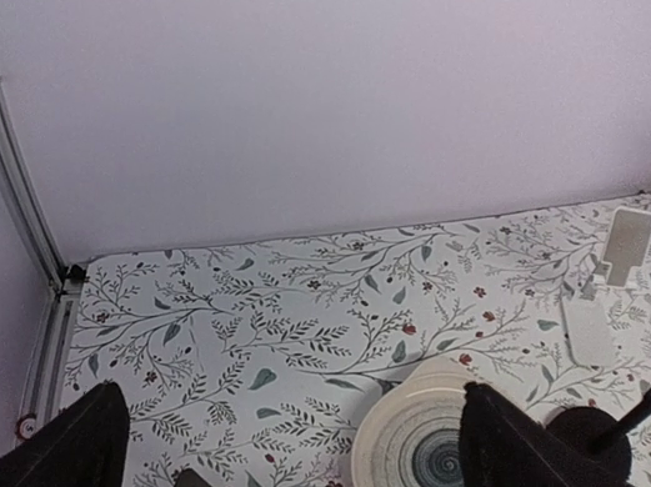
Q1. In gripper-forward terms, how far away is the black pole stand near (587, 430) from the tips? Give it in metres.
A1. 0.122

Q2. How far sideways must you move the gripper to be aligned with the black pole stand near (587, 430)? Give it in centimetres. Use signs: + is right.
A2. 30.2

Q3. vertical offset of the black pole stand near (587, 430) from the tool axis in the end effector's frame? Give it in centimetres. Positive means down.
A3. 26.4

